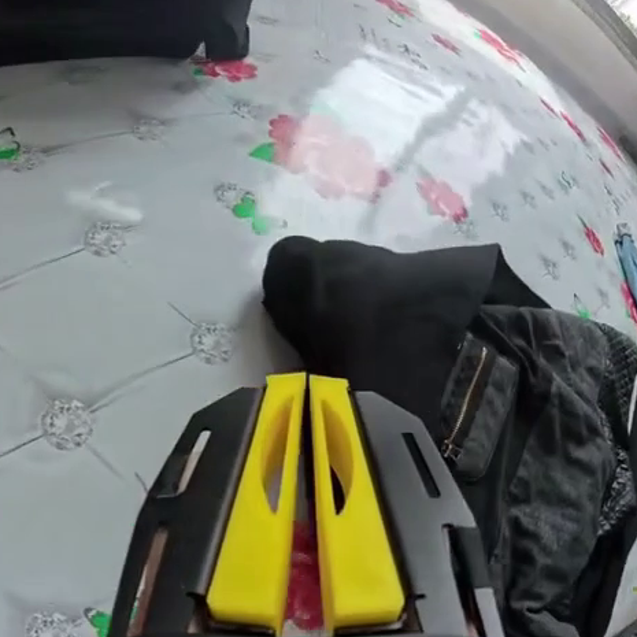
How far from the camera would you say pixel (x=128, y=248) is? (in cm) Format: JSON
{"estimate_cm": 27.3}
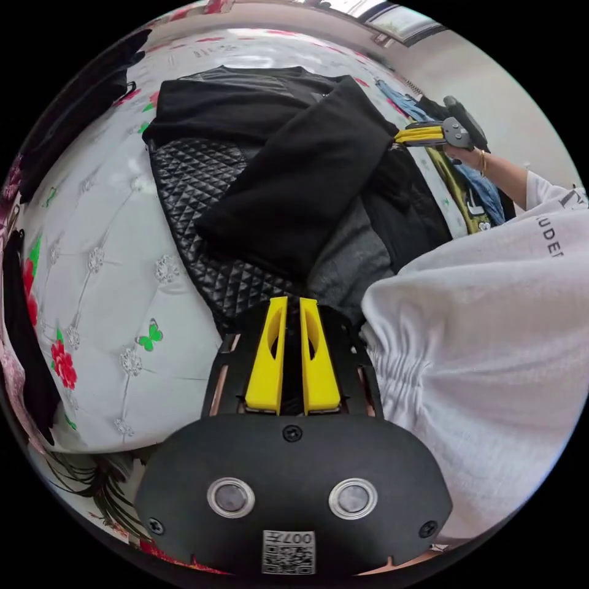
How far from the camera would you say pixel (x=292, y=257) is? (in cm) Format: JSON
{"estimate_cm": 18.0}
